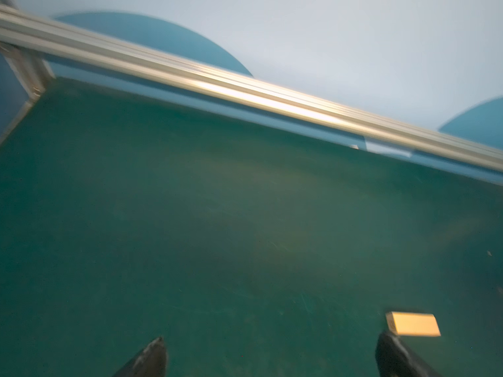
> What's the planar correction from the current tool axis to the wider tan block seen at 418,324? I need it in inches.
Move the gripper 8.5 inches to the right and 7.4 inches down.
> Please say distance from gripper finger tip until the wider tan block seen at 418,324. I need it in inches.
Around 12.8 inches, I'd say.
